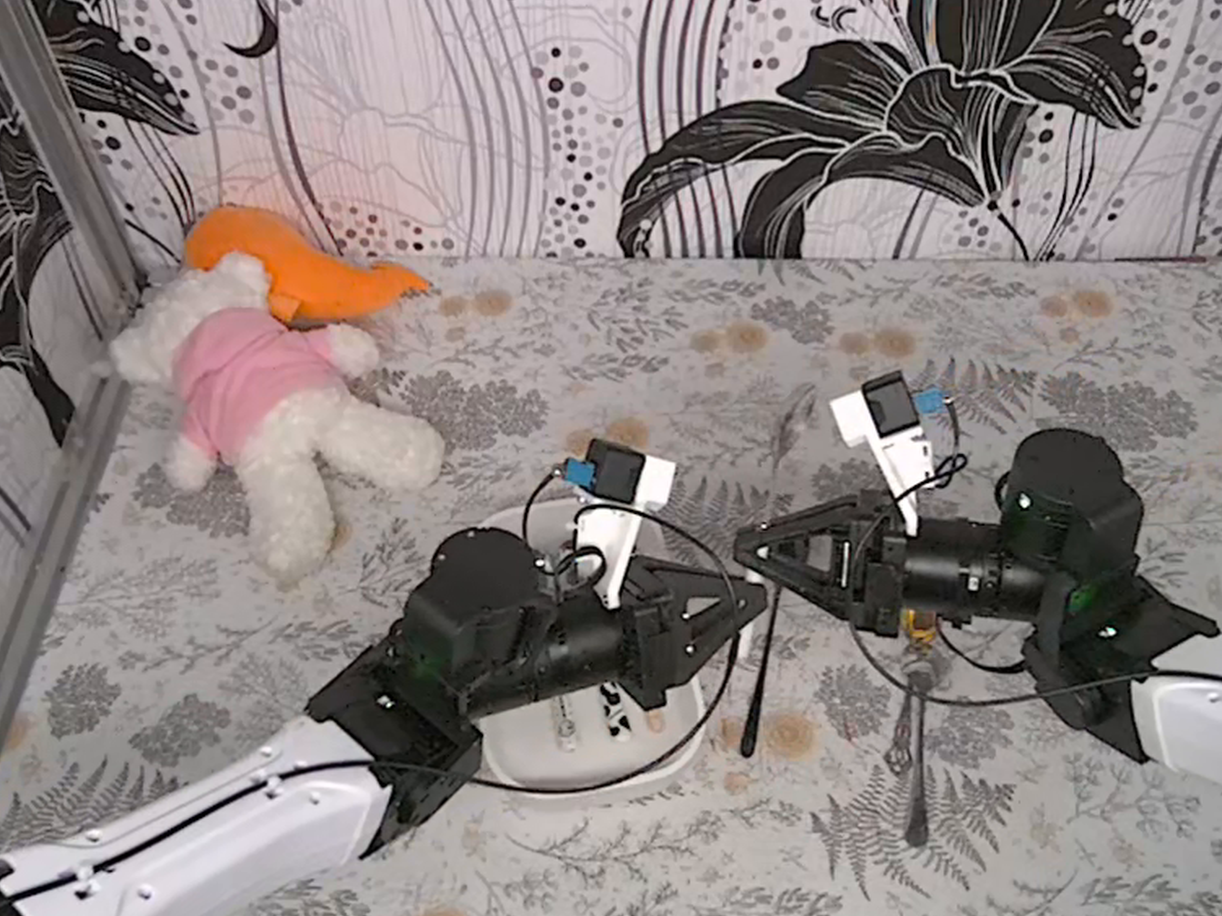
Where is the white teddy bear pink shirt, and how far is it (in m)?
(266, 394), 1.030 m
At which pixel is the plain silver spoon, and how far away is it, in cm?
(921, 671), 94.9 cm
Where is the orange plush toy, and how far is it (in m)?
(309, 287), 1.160 m
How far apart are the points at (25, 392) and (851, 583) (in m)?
0.797
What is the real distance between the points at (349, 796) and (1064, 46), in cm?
89.7
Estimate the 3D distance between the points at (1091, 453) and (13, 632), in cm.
89.8
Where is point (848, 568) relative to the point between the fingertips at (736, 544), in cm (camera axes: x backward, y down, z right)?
3.9, 0.9, 6.3
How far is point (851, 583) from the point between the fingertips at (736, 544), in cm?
7.8
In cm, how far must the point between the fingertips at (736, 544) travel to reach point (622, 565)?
9.1
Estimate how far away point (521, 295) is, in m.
1.222
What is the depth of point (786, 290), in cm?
122.8
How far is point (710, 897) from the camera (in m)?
0.845
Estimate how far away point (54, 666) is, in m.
0.964
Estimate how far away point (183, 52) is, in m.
1.070
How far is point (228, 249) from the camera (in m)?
1.140
